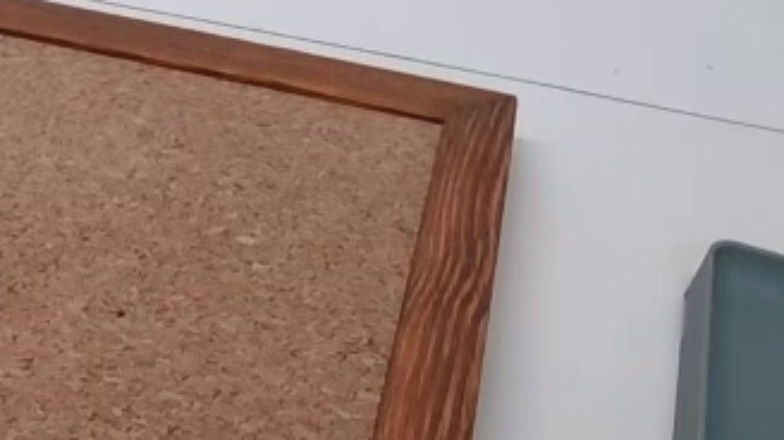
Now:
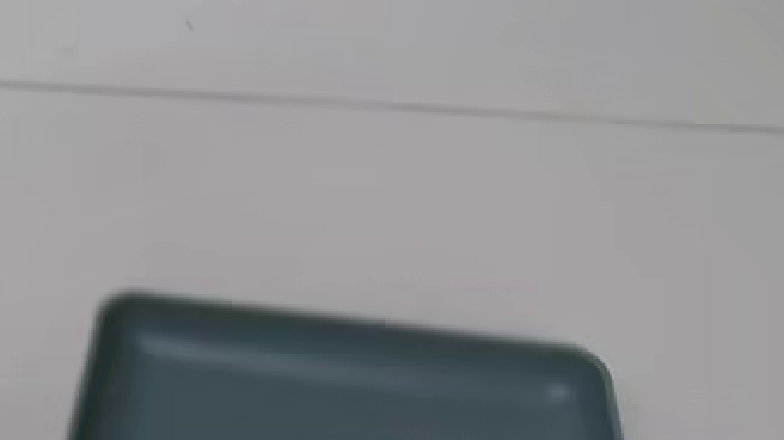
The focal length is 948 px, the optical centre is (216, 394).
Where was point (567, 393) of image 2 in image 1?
out of view
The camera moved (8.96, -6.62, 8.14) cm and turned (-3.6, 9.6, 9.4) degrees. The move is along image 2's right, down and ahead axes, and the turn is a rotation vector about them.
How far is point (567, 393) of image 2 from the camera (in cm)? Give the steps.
Match in image 1: out of view, so can't triangulate
Depth ≈ 18.9 cm
